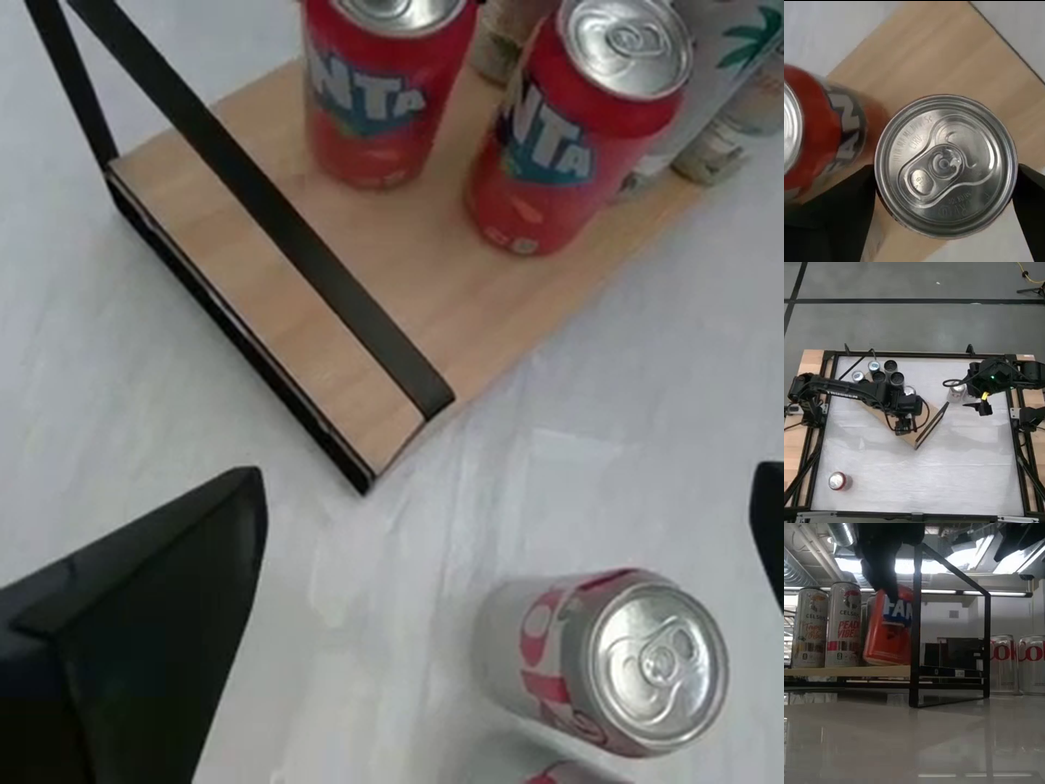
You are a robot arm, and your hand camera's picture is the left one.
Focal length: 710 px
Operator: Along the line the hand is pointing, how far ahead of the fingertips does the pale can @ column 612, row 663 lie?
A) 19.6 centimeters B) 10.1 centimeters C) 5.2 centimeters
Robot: B)
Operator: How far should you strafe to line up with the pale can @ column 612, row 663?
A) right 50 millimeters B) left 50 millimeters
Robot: A)
